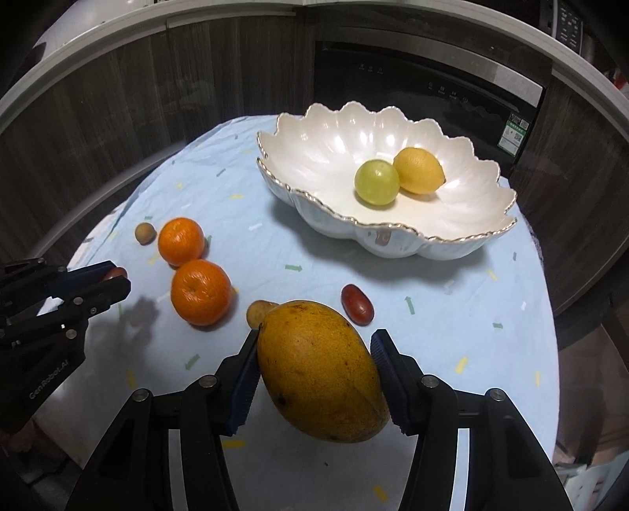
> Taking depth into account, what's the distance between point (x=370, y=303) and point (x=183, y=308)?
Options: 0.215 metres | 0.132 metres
0.132 metres
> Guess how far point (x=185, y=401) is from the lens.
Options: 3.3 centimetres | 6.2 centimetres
6.2 centimetres
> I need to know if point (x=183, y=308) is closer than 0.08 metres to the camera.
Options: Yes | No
No
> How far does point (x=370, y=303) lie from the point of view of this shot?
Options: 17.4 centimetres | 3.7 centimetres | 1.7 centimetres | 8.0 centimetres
17.4 centimetres
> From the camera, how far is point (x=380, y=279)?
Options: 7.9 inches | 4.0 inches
7.9 inches
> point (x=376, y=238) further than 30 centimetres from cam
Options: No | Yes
No
